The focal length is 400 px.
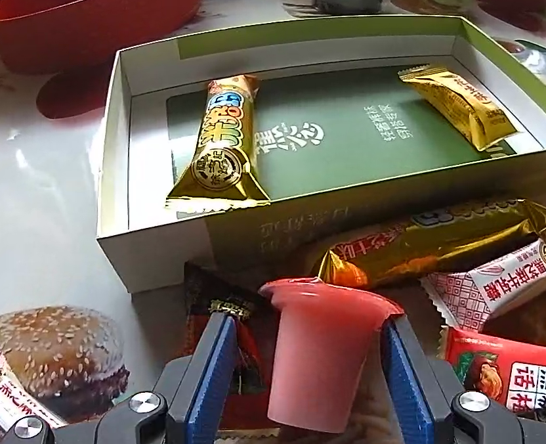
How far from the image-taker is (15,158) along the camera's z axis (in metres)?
0.211

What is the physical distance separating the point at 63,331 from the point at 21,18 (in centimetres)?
24.2

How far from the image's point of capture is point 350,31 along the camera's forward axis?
24.4 cm

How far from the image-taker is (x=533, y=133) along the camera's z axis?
212 millimetres

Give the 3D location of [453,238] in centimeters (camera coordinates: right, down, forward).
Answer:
(6.9, 0.6, 14.3)

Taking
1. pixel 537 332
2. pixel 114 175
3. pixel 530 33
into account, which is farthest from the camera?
pixel 530 33

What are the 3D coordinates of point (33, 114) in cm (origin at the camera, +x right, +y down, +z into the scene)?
(-16.8, -7.4, 23.9)

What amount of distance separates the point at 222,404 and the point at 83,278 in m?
0.096

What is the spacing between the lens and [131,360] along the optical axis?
5.45 inches

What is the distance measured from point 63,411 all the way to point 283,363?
88mm

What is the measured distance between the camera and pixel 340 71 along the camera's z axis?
0.830 feet

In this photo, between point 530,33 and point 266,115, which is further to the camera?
point 530,33

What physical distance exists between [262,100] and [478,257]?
0.151 m

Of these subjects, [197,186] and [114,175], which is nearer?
[197,186]

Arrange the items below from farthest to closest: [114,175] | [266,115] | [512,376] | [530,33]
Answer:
[530,33]
[266,115]
[114,175]
[512,376]

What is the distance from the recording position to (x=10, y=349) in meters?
0.138

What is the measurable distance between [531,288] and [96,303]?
17.5cm

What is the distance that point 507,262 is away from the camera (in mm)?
137

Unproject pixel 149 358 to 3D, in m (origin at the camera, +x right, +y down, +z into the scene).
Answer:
(-0.046, 0.050, 0.139)

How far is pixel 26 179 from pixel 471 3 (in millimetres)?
456

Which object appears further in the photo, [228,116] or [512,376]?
[228,116]

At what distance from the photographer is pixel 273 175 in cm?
19.3

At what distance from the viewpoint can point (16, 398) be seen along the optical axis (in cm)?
11.2
